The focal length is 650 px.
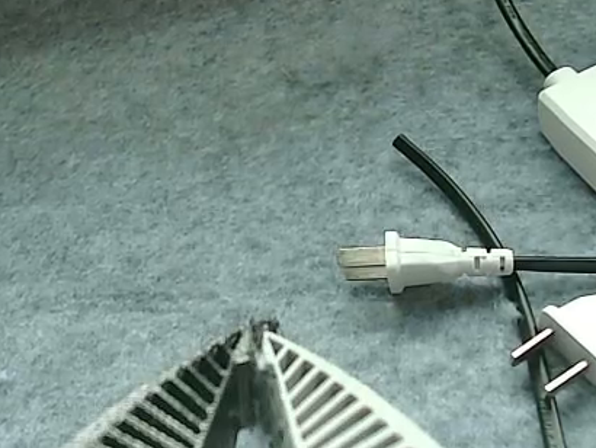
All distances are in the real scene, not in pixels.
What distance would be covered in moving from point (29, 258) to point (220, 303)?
3.77 inches

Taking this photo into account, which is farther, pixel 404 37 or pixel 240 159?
pixel 404 37

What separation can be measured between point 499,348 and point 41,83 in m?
0.283

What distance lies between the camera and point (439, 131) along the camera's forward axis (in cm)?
25.7

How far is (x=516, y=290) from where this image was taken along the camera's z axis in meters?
0.203

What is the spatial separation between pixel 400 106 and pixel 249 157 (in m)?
0.066

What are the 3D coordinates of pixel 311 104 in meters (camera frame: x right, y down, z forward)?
(0.006, -0.052, 0.287)

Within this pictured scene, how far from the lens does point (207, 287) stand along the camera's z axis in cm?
24.0

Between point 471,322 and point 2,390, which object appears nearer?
point 471,322

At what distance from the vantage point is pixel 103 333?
239mm

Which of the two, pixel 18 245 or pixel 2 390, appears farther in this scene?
pixel 18 245

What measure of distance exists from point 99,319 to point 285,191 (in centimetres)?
8.6

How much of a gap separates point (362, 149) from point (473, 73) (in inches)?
2.24

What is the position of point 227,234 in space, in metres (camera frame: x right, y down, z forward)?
(-0.027, 0.004, 0.253)

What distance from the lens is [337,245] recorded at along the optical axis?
23.5 cm

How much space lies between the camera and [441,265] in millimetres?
202

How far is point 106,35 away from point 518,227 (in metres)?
0.259

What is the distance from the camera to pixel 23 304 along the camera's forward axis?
25.8 centimetres

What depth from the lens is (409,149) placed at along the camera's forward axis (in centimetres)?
24.0

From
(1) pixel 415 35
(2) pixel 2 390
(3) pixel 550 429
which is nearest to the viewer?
(3) pixel 550 429

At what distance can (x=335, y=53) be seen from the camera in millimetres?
305

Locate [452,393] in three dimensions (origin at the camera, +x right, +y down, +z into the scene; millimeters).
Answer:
(45, 49, 191)

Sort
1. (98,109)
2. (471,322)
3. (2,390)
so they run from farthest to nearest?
(98,109) > (2,390) > (471,322)
